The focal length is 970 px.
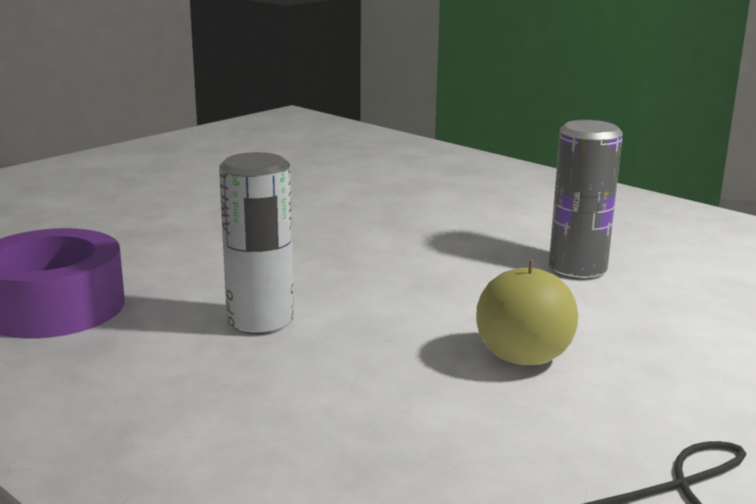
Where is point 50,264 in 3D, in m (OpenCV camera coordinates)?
(-0.277, 0.010, 0.819)

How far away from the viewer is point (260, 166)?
0.708 meters

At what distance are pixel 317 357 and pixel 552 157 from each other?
1499 millimetres

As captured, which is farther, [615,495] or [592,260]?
[592,260]

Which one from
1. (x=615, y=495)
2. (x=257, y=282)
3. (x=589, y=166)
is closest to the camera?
(x=615, y=495)

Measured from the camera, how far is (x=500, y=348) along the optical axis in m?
0.688

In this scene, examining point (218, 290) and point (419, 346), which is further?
point (218, 290)

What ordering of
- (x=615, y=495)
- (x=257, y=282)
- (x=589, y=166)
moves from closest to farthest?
1. (x=615, y=495)
2. (x=257, y=282)
3. (x=589, y=166)

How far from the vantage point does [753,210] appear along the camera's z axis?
11.263 ft

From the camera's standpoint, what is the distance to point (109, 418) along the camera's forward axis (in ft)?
2.084

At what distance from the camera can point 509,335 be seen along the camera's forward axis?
0.678 m

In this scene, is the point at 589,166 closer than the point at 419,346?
No

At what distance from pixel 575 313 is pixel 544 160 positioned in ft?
4.890

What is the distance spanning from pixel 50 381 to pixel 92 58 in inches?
125.93

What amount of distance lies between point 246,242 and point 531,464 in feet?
0.879

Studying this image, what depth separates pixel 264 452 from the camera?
600 mm

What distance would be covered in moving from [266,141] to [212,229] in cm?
33.8

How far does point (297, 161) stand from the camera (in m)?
1.198

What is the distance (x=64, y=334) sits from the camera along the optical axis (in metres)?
0.746

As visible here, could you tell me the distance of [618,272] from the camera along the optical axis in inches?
34.56

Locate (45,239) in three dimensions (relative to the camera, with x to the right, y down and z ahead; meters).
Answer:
(-0.279, -0.010, 0.810)

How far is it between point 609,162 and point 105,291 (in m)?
0.428

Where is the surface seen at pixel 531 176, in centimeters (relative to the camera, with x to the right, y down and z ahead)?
(18.3, -9.0, 115.1)
